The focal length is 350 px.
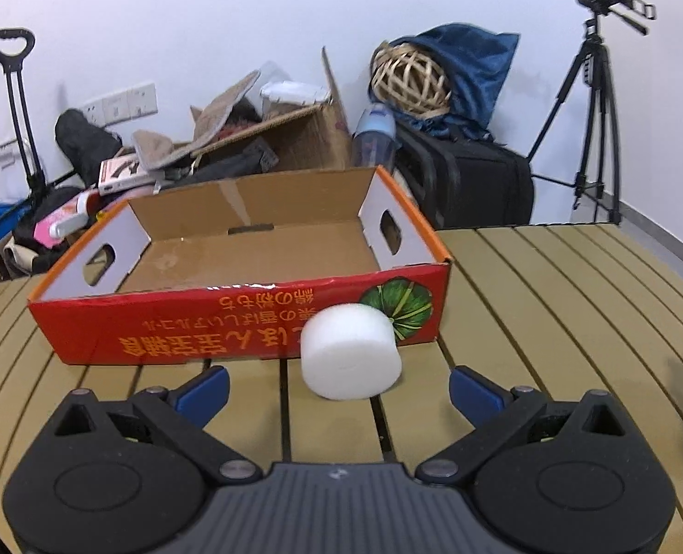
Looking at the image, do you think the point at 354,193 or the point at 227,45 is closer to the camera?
the point at 354,193

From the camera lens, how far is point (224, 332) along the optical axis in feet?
0.728

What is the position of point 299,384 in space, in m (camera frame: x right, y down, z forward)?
(-0.029, 0.073, 0.227)

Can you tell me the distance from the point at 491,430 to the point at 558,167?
50.61 inches

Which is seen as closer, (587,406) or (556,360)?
(587,406)

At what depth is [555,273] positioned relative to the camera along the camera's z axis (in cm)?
32.9

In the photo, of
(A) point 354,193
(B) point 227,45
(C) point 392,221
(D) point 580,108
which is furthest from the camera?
(D) point 580,108

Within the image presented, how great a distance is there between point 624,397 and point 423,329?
0.576 ft

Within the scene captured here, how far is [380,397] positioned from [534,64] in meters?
1.141

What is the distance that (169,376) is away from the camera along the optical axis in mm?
230

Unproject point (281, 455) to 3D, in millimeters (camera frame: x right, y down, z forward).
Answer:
(-35, 104, 180)

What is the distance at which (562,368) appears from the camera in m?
0.219

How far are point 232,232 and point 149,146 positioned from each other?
0.293 meters

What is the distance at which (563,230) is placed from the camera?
16.48 inches

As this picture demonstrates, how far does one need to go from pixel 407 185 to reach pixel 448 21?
2.175 feet

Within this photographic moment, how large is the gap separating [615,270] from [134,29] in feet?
3.843

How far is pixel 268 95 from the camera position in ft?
1.702

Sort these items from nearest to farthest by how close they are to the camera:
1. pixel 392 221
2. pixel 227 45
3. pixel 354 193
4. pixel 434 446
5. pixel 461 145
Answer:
1. pixel 434 446
2. pixel 392 221
3. pixel 354 193
4. pixel 461 145
5. pixel 227 45

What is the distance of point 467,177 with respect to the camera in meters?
0.592

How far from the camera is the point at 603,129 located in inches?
27.68

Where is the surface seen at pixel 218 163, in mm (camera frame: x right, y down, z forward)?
(-168, -157, 436)

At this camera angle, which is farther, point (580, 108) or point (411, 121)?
point (580, 108)

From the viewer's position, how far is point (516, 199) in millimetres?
624
